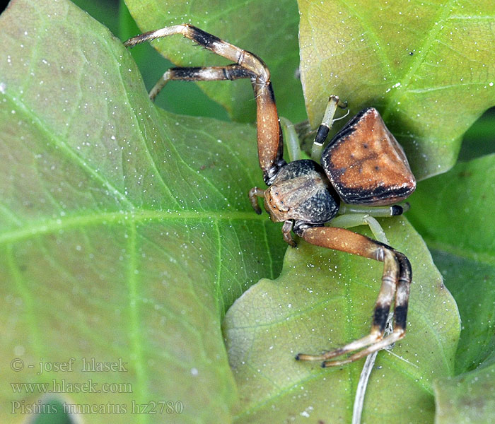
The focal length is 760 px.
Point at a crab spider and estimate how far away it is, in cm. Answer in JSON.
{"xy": [319, 185], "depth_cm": 3.3}
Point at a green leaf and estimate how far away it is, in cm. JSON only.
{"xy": [329, 324], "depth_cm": 3.0}
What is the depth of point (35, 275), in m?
0.025
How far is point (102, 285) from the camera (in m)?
0.026
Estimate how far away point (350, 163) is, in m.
0.032
